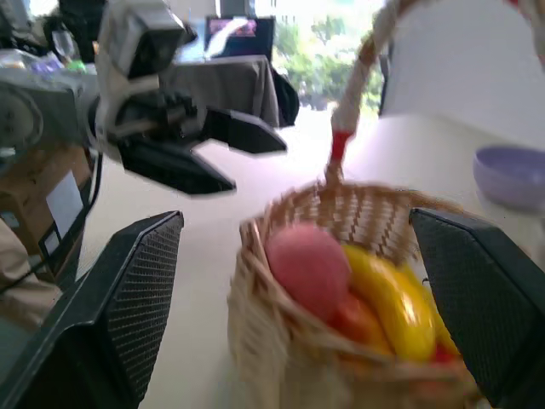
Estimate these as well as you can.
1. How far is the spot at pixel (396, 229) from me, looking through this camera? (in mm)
Looks like 297 mm.
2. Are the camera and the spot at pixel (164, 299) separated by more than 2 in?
Yes.
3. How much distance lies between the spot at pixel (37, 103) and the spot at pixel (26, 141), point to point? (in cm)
Estimated: 3.2 cm.
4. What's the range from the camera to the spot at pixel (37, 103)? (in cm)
It's roughly 25.6 cm from the lens.
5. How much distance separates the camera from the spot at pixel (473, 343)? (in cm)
Its depth is about 7.2 cm.
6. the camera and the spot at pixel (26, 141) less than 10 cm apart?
No.
